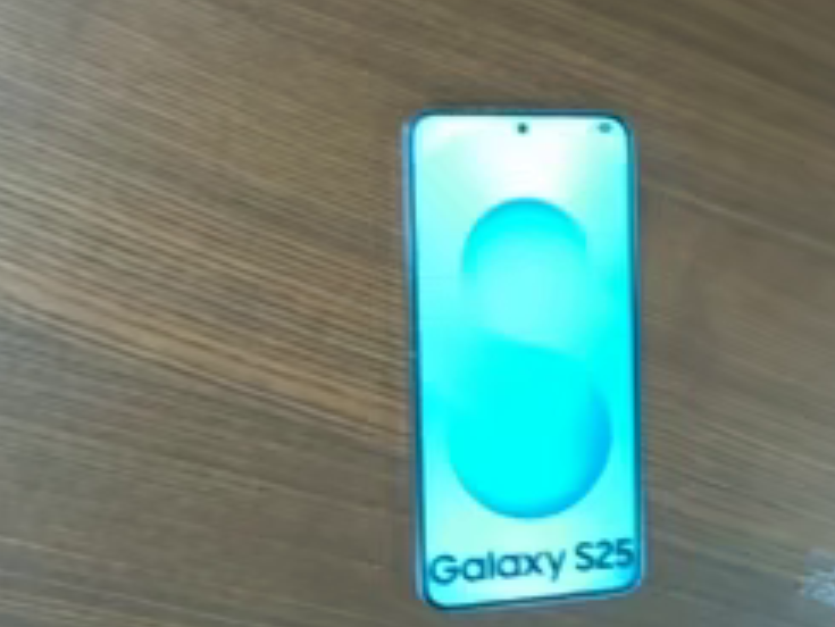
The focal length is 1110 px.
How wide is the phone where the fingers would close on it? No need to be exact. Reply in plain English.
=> The width of the phone is 68 millimetres.
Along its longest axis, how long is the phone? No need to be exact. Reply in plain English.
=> Measured along its longest side, the phone is about 144 millimetres.
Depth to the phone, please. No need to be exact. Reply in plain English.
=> The camera is separated from the phone by 324 millimetres.
